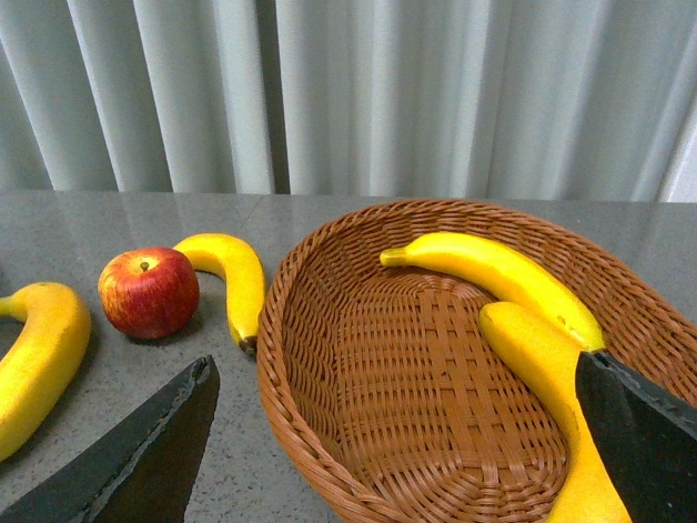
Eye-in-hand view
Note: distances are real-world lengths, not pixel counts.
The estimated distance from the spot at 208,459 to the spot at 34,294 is 20.5 centimeters.
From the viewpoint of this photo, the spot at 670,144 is 57.8 centimeters away.
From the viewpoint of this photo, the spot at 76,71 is 60.6 centimeters away.
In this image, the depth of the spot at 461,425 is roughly 26.6 centimeters.
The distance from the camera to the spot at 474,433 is 26.1 centimeters.
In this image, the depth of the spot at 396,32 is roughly 53.9 centimeters.
